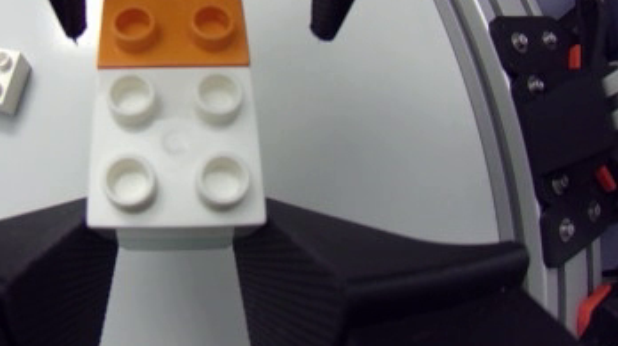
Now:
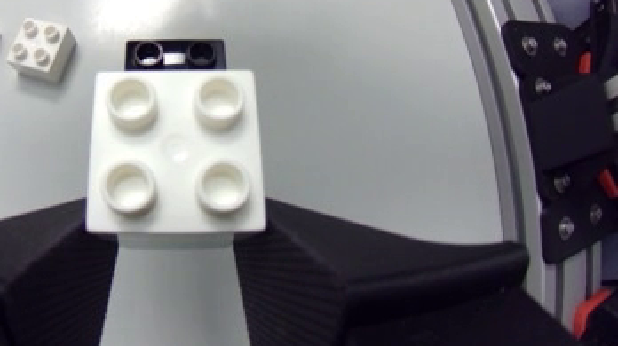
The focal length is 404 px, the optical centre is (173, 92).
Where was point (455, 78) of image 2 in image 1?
[442, 82]
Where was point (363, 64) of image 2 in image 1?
[344, 74]
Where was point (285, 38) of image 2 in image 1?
[258, 51]
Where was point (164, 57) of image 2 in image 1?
moved
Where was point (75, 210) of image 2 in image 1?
on the gripper
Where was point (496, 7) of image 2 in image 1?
[482, 5]
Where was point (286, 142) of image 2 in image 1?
[266, 166]
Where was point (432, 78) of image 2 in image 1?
[418, 84]
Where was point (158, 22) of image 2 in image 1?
hidden
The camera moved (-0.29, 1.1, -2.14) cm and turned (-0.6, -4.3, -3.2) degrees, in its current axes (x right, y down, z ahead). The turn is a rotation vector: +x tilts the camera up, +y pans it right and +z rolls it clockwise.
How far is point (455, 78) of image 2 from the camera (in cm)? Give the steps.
In image 1: (442, 82)
Lens distortion: too large to triangulate
Depth by eye ≈ 22.8 cm
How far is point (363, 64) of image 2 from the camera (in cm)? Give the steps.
In image 1: (344, 74)
Lens distortion: too large to triangulate
Depth by eye ≈ 23.5 cm
